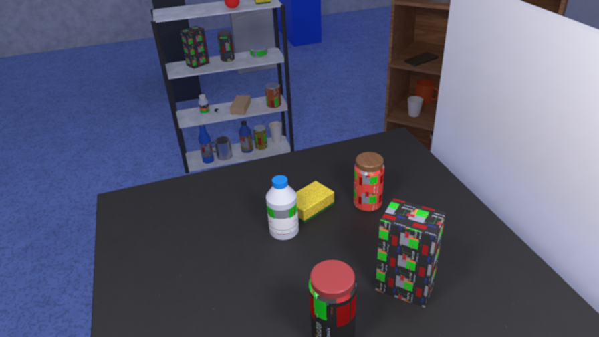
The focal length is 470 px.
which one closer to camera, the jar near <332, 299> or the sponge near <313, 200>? jar
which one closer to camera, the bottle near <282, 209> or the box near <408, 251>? box
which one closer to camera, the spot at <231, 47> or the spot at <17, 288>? spot at <17, 288>
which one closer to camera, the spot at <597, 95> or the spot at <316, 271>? spot at <316, 271>
